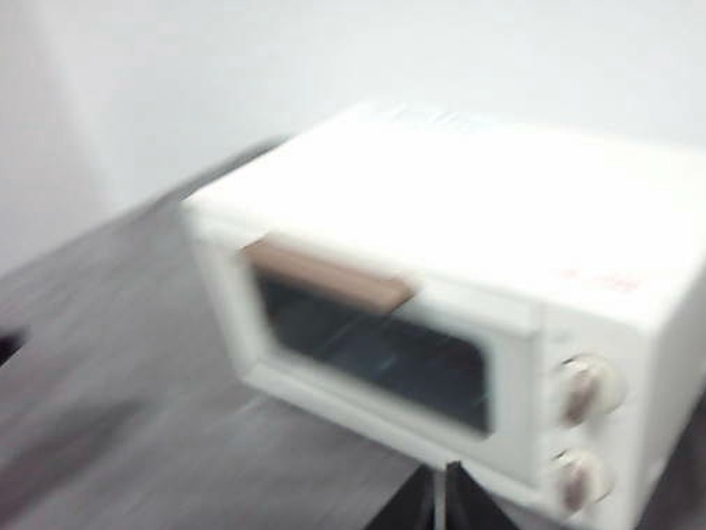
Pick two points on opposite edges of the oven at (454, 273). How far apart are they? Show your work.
Actual size ≈ 28.0 cm
Opposite edges: (379, 441), (521, 124)
Size in the image = √((521 − 379)² + (441 − 124)²) = 347 px
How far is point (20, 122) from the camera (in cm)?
133.5
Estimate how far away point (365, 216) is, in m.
0.420
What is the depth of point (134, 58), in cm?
113.4
